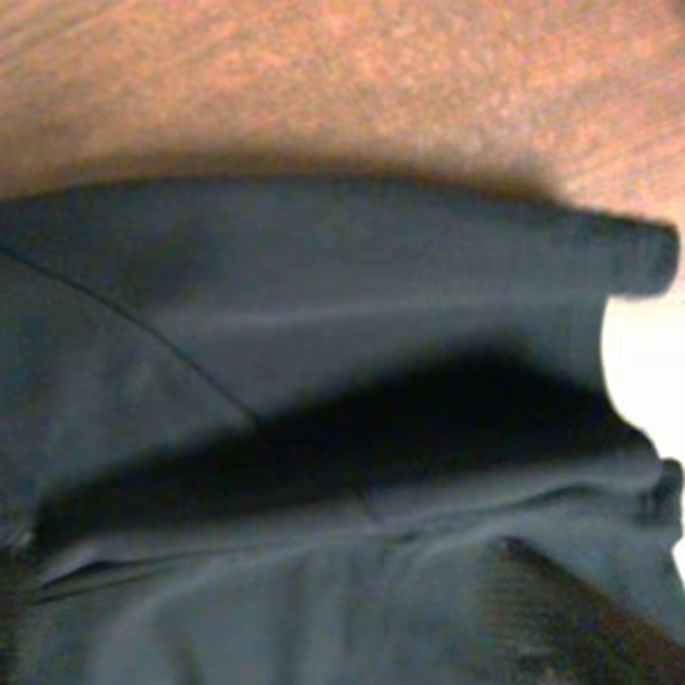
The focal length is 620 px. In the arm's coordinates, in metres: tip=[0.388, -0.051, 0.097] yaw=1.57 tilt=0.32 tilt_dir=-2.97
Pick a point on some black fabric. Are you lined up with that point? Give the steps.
Black fabric: pixel (244, 383)
Going straight down, the gripper lands at: (277, 412)
Error right in the image: about -0.011 m
Error up in the image: about 0.009 m
Image right, in the arm's axes = (cos(yaw), sin(yaw)) = (cos(1.57), sin(1.57)) = (0.001, 1.000)
Image up, in the arm's axes = (-sin(yaw), cos(yaw)) = (-1.000, 0.001)
Move = error right * image right + error up * image up = -0.011 * (0.001, 1.000) + 0.009 * (-1.000, 0.001) = (-0.009, -0.011) m
Target = tip + move = (0.388, -0.051) + (-0.009, -0.011) = (0.379, -0.062) m
Distance to move = sqrt((-0.009)^2 + (-0.011)^2) = 0.014 m
Lined up (within 0.02 m)? 0.014 < 0.02, so yes
